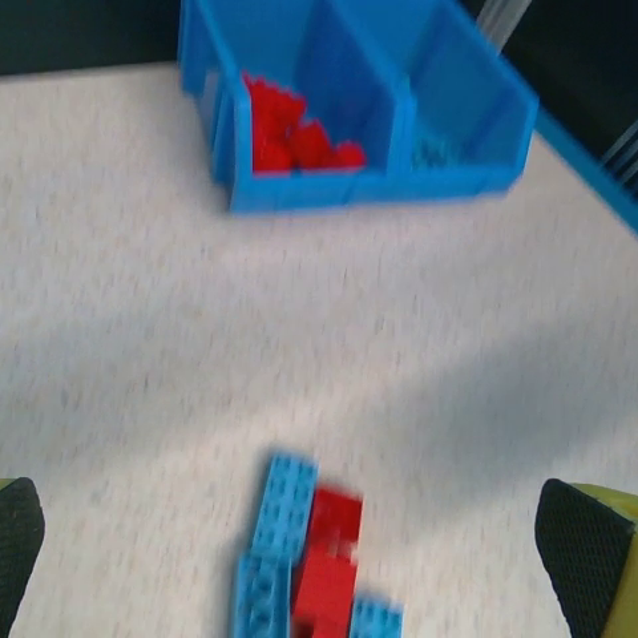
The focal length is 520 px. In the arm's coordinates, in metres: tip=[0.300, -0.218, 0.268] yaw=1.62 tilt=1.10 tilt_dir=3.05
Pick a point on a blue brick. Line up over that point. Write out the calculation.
Blue brick: pixel (262, 585)
Going straight down, the gripper lands at: (176, 622)
Gap right in the image ≈ 0.045 m
Gap up in the image ≈ 0.019 m
Image right, in the arm's axes = (cos(yaw), sin(yaw)) = (cos(1.62), sin(1.62)) = (-0.049, 0.999)
Image up, in the arm's axes = (-sin(yaw), cos(yaw)) = (-0.999, -0.049)
Move = gap right × image right + gap up × image up = 0.045 × (-0.049, 0.999) + 0.019 × (-0.999, -0.049) = (-0.021, 0.044) m
New position = tip + move = (0.300, -0.218) + (-0.021, 0.044) = (0.279, -0.174) m
Distance to move = √((-0.021)² + 0.044²) = 0.049 m
Lined up before moving (within 0.02 m)? 0.049 ≥ 0.02, so no
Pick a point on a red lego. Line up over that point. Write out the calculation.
Red lego: pixel (324, 581)
Going straight down, the gripper lands at: (176, 622)
Gap right in the image ≈ 0.080 m
Gap up in the image ≈ 0.021 m
Image right, in the arm's axes = (cos(yaw), sin(yaw)) = (cos(1.62), sin(1.62)) = (-0.049, 0.999)
Image up, in the arm's axes = (-sin(yaw), cos(yaw)) = (-0.999, -0.049)
Move = gap right × image right + gap up × image up = 0.080 × (-0.049, 0.999) + 0.021 × (-0.999, -0.049) = (-0.025, 0.079) m
New position = tip + move = (0.300, -0.218) + (-0.025, 0.079) = (0.275, -0.139) m
Distance to move = √((-0.025)² + 0.079²) = 0.083 m
Lined up before moving (within 0.02 m)? 0.083 ≥ 0.02, so no
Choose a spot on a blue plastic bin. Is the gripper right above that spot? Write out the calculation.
Blue plastic bin: pixel (412, 99)
Going straight down, the gripper lands at: (176, 622)
Gap right in the image ≈ 0.144 m
Gap up in the image ≈ 0.388 m
Image right, in the arm's axes = (cos(yaw), sin(yaw)) = (cos(1.62), sin(1.62)) = (-0.049, 0.999)
Image up, in the arm's axes = (-sin(yaw), cos(yaw)) = (-0.999, -0.049)
Move = gap right × image right + gap up × image up = 0.144 × (-0.049, 0.999) + 0.388 × (-0.999, -0.049) = (-0.395, 0.125) m
New position = tip + move = (0.300, -0.218) + (-0.395, 0.125) = (-0.095, -0.093) m
Distance to move = √((-0.395)² + 0.125²) = 0.414 m
Lined up (within 0.02 m)? 0.414 ≥ 0.02, so no
